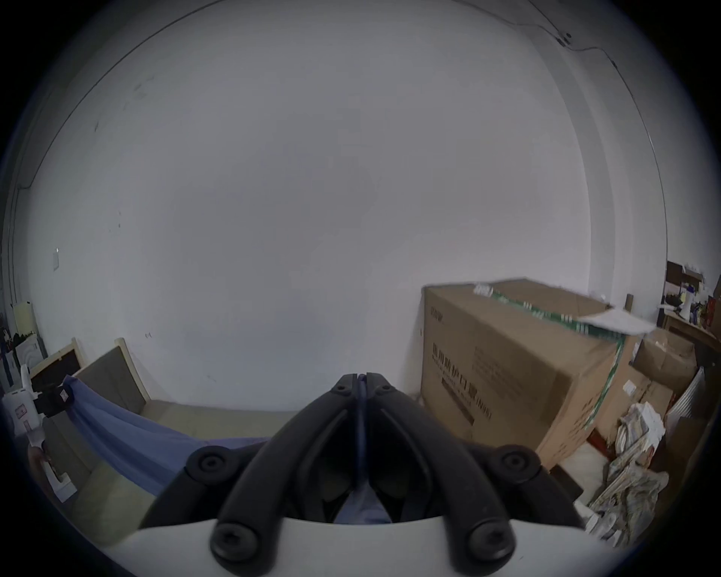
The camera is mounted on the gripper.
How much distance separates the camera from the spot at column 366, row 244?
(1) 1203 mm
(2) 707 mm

2

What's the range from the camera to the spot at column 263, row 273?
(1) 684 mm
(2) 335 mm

1

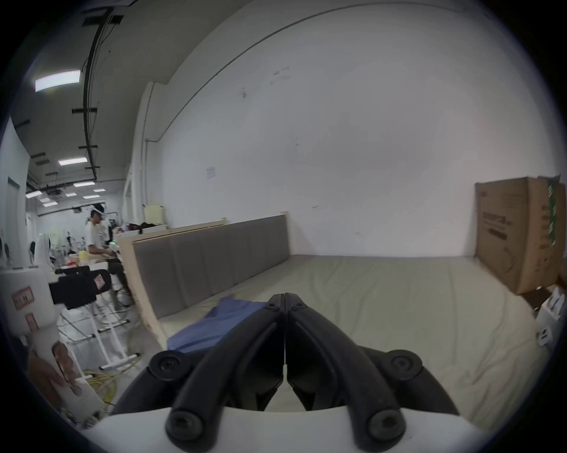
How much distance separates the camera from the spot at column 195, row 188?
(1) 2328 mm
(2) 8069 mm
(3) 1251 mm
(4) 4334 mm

1

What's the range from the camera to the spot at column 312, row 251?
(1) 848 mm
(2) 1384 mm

2

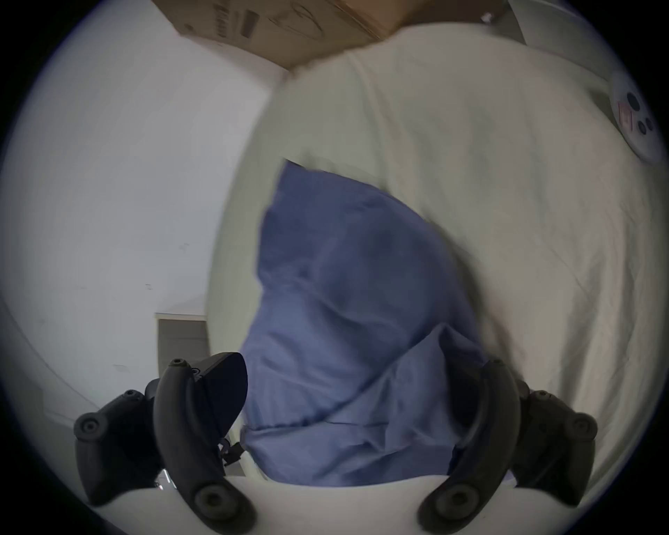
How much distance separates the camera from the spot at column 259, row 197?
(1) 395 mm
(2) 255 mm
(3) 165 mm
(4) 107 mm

1

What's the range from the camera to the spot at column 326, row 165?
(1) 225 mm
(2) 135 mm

1

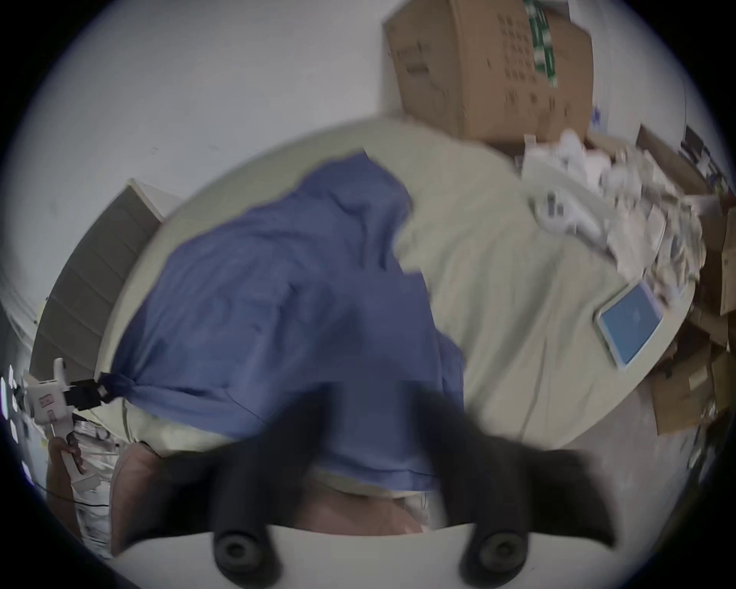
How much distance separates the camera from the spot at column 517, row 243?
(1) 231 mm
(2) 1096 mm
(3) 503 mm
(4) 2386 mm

1

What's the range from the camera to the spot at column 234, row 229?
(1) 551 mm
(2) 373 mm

2

